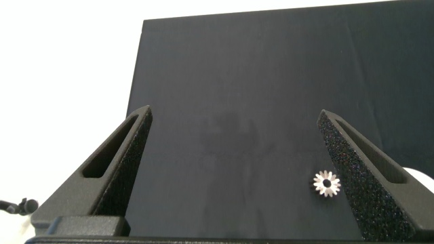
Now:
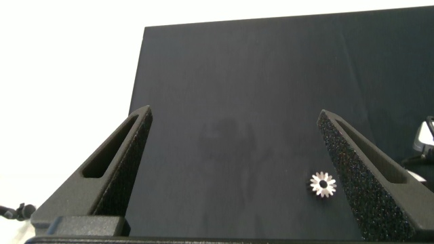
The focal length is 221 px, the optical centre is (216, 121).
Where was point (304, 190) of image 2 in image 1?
[307, 189]
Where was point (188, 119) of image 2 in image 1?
[189, 116]
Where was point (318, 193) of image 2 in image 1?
[321, 192]
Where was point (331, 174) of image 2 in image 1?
[334, 173]
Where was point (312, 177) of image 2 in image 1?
[316, 176]
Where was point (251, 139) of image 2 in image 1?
[252, 137]
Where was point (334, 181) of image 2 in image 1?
[338, 180]
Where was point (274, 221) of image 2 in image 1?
[276, 220]
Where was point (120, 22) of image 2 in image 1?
[118, 15]
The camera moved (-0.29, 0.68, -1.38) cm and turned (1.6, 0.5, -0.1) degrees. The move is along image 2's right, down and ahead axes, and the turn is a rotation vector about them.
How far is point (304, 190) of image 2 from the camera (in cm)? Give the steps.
Same point in image 1: (307, 189)
Lens distortion: small
Corrected for the turn = (307, 189) rotated by (-1.6, -0.5, 0.1) degrees = (305, 196)
Parallax in y = 196 − 190 = 6 px, too small to triangulate
Estimated depth ≈ 46.5 cm
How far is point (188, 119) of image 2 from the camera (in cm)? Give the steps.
Same point in image 1: (189, 116)
Lens distortion: small
Corrected for the turn = (189, 116) rotated by (-1.6, -0.5, 0.1) degrees = (187, 122)
Parallax in y = 122 − 119 = 3 px, too small to triangulate
Estimated depth ≈ 56.1 cm
